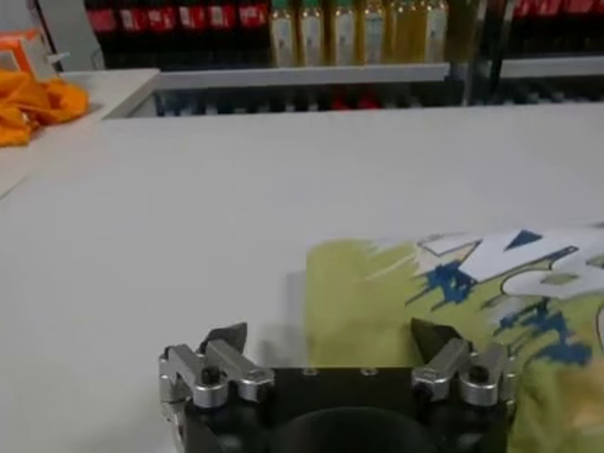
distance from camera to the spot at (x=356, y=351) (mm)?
218 mm.
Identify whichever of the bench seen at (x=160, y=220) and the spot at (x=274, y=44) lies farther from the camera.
The spot at (x=274, y=44).
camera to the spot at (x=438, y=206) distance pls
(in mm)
351 mm.
